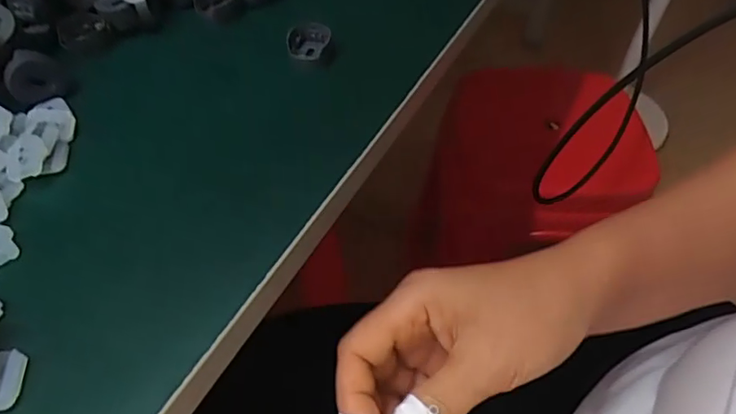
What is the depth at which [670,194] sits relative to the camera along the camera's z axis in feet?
1.02

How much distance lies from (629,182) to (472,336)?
564 mm

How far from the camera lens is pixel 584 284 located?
25.1 cm

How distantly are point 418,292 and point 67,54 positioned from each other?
0.810 ft

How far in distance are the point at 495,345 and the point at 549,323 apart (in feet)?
0.09

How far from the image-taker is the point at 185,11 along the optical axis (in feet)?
1.17

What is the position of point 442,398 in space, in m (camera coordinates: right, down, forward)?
(0.032, 0.081, 0.234)

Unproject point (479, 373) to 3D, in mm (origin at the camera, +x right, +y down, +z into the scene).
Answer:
(47, 70, 230)

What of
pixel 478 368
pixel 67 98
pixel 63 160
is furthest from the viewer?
pixel 67 98

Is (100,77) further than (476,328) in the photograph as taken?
Yes

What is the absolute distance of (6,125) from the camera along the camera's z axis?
26.0 centimetres

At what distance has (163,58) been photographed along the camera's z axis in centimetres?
32.5

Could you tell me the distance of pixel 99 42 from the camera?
32.7 cm

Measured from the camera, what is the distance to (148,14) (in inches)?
13.06

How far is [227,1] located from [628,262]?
11.31 inches

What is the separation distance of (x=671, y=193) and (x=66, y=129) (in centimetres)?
32.8

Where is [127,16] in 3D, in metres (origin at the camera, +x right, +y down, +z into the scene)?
(-0.146, -0.115, 0.332)

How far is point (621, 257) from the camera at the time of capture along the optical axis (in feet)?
0.87

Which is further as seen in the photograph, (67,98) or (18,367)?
(67,98)

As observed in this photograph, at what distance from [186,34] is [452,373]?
0.25 meters

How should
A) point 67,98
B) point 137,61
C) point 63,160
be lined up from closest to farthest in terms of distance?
point 63,160 < point 67,98 < point 137,61

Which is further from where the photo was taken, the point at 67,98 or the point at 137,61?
the point at 137,61

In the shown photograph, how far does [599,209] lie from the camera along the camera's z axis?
71.9cm
